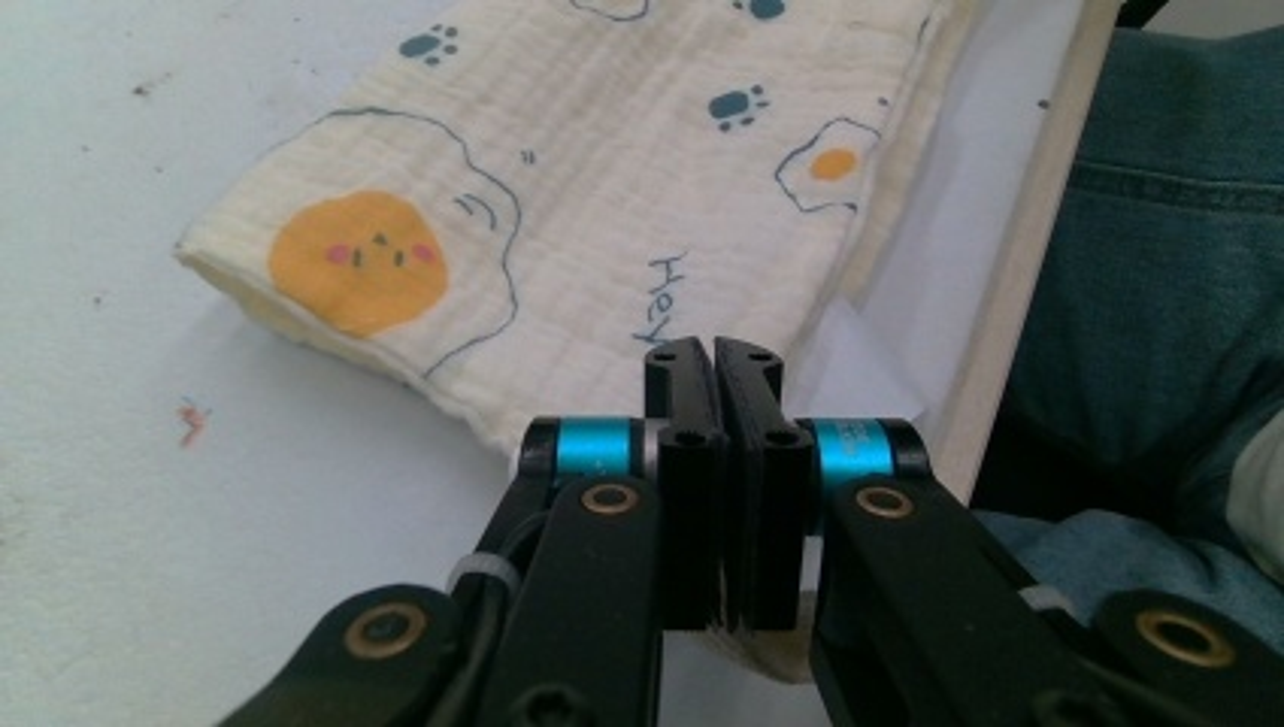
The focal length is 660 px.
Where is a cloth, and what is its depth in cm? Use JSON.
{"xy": [573, 192], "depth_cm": 16.1}
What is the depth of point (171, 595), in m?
0.129
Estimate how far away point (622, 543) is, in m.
0.064
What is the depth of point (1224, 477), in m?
0.233
